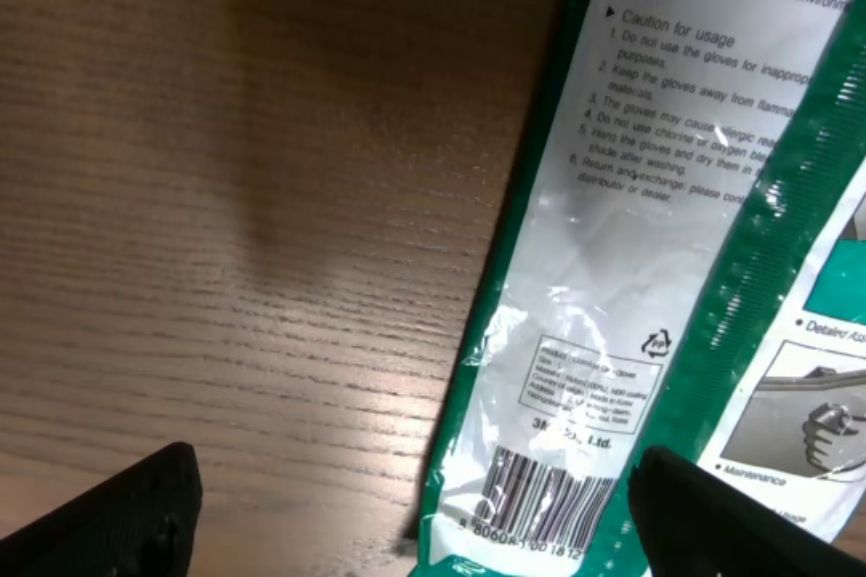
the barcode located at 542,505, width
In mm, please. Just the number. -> 35
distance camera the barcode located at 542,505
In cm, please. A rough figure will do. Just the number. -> 15
